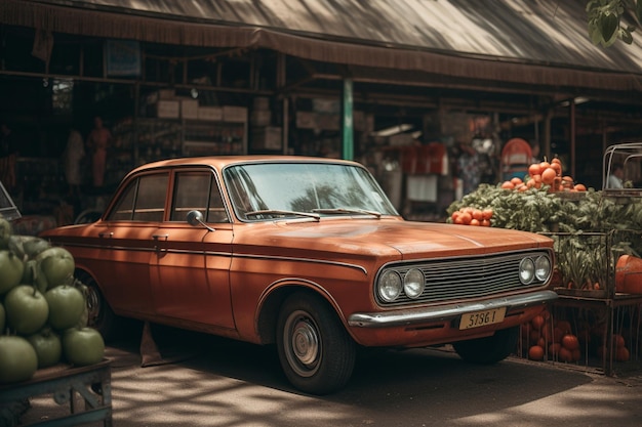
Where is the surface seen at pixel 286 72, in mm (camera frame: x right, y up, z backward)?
(-549, 2262, -13398)

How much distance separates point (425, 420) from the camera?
495 cm

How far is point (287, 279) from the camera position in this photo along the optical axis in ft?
18.2

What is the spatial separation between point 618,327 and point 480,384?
71.9 inches

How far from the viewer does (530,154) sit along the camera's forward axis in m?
14.6

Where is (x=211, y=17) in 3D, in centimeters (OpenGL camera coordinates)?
(-124, 223, -952)

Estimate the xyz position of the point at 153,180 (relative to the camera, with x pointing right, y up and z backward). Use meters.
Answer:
(-1.43, 0.28, -7.16)

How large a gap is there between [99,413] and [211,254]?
7.88ft

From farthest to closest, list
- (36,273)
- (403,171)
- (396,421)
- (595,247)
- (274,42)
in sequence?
(403,171), (274,42), (595,247), (396,421), (36,273)

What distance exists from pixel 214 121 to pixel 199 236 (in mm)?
6801

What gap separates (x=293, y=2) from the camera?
10.9 metres

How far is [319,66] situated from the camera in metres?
12.0

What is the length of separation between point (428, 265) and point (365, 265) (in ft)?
1.46

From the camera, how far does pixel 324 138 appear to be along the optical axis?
13961mm

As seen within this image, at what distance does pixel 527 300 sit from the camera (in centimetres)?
569

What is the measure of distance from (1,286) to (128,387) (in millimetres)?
2461

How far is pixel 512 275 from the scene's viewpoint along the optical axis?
5.79 metres

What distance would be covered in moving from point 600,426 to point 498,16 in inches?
403

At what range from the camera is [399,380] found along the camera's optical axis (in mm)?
6008

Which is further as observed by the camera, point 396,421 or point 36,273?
point 396,421

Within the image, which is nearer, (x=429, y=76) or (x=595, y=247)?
(x=595, y=247)

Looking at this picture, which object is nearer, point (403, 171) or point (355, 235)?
point (355, 235)

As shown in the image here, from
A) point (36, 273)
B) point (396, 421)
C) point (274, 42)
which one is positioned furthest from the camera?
point (274, 42)
